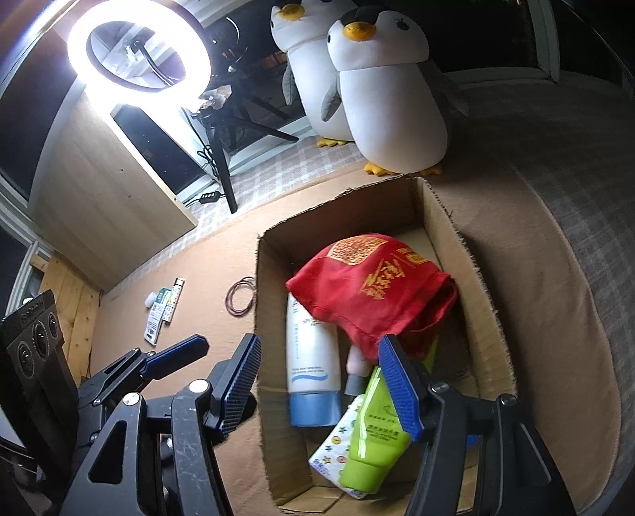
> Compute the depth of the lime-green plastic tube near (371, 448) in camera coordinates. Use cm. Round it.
12
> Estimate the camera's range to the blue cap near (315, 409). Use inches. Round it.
7
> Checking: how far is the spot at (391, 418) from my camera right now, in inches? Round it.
6
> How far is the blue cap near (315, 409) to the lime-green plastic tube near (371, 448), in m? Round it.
0.06
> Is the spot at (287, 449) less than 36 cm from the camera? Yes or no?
yes
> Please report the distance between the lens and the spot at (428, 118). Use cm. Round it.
19
